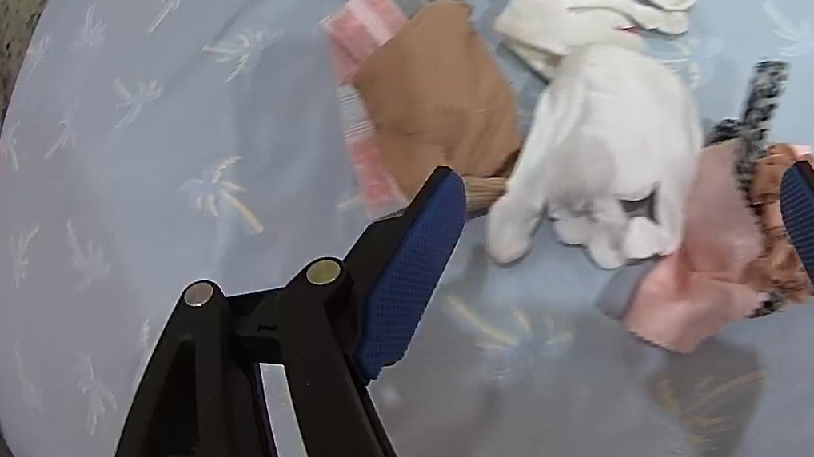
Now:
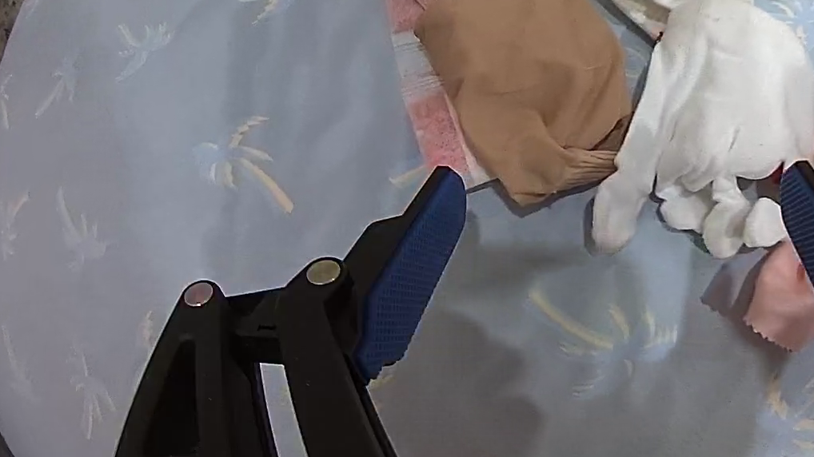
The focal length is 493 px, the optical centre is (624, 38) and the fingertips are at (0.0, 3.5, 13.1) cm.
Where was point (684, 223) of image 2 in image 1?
[574, 238]
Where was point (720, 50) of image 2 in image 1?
[595, 91]
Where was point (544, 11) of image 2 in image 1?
[449, 64]
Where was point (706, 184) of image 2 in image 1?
[583, 205]
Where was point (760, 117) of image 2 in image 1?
[634, 146]
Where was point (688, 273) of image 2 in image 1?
[580, 281]
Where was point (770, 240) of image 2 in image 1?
[645, 253]
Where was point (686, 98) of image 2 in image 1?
[568, 133]
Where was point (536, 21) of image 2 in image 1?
[441, 73]
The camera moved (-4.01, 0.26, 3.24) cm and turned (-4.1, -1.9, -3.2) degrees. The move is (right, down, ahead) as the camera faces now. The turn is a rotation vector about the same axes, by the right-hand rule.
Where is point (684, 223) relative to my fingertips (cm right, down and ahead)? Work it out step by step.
Match in image 1: (574, 238)
Lens distortion: too large to triangulate
Depth by eye ≈ 16.9 cm
Right of the camera ≈ 2.2 cm
Down from the camera ≈ 6.7 cm
From the fingertips = (right, down, depth) - fingertips = (2.2, 6.7, 16.9) - (0.0, 3.5, 13.1) = (2.2, 3.2, 3.8) cm
Between the fingers? no
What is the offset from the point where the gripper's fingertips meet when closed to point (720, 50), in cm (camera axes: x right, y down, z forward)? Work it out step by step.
Match in image 1: (595, 91)
Lens distortion: small
Corrected for the turn = (595, 91) rotated by (4.1, 1.9, 3.2) degrees = (610, 54)
Disparity in x = 610 - 720 = -110 px
Pixels from centre = 610 - 624 = -14 px
Depth = (focal length · move right - pixels from centre · move ahead) / disparity = (493 · (-4.01) - (-14) · 3.24) / (-110) = (-1976.93 - (-45.36)) / (-110) = -1931.57 / (-110) = 17.6 cm
Right of the camera = (x - centre x) · depth / focal length = (720 - 624) · 17.6 / 493 = 3.4 cm
Down from the camera = (y - centre y) · depth / focal length = (50 - 38) · 17.6 / 493 = 0.4 cm
From the fingertips = (right, down, depth) - fingertips = (3.4, 0.4, 17.6) - (0.0, 3.5, 13.1) = (3.4, -3.1, 4.5) cm
Between the fingers? no
